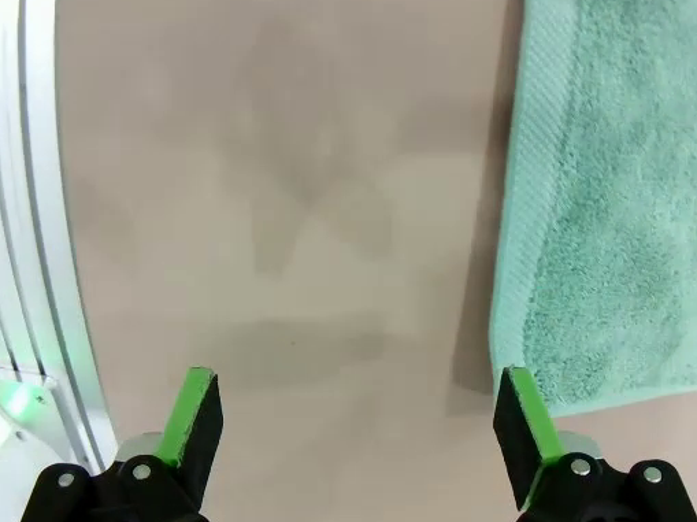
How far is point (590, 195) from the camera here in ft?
0.542

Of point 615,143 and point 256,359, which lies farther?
point 256,359

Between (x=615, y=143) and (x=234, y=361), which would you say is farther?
(x=234, y=361)

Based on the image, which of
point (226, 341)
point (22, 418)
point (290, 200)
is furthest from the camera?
point (22, 418)

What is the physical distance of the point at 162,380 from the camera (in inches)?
7.62

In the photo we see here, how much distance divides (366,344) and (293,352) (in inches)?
1.11

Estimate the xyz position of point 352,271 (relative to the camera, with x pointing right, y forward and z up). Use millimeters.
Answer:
(1, 175, -4)

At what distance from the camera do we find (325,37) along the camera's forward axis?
0.141 m

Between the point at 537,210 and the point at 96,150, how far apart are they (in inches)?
6.08

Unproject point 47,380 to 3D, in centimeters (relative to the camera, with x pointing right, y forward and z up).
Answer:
(-25.5, 35.9, -10.2)

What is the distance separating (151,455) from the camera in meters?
0.095

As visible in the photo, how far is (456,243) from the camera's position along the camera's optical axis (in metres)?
0.172

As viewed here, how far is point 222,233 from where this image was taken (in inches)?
6.57

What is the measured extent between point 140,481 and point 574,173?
161mm

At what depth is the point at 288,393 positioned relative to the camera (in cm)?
19.8

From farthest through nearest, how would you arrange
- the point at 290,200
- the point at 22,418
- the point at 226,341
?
the point at 22,418
the point at 226,341
the point at 290,200

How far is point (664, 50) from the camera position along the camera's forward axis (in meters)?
0.142

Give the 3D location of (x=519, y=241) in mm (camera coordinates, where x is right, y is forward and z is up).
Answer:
(61, 170, 7)

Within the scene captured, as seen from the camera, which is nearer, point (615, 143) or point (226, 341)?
point (615, 143)

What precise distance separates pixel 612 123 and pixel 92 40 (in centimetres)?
18.0

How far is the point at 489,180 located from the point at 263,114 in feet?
0.255

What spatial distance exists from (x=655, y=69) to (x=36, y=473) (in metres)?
0.521

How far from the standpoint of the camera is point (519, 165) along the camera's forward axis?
158 millimetres
